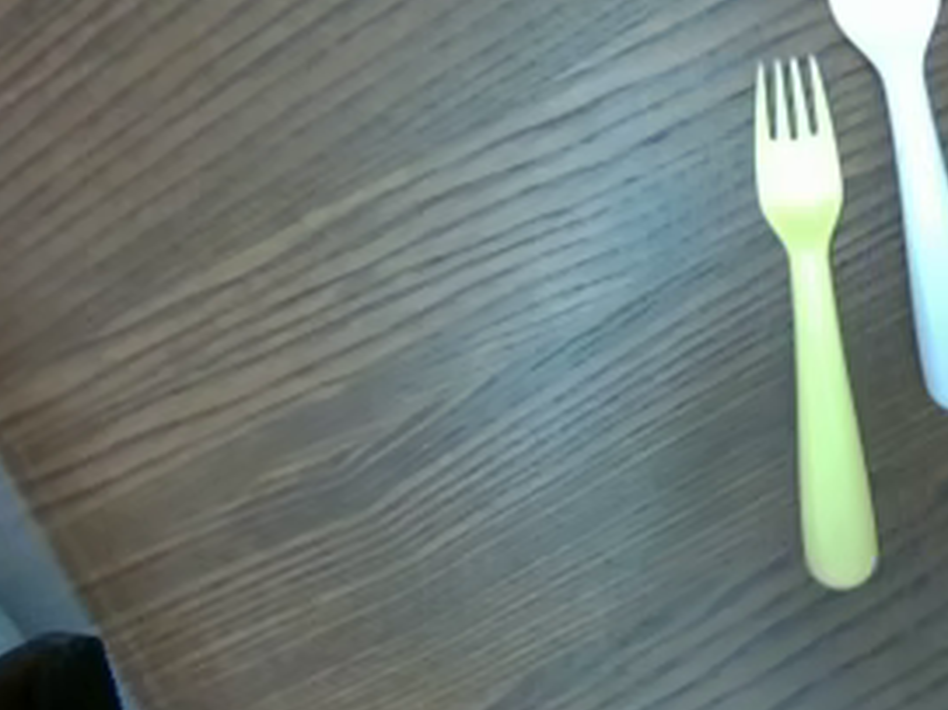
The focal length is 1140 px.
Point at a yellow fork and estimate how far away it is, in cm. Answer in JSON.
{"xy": [799, 162], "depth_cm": 34.6}
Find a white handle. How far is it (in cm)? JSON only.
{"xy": [946, 288], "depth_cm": 34.2}
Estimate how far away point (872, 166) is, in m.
0.35
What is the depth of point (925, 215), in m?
0.34
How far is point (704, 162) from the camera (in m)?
0.35
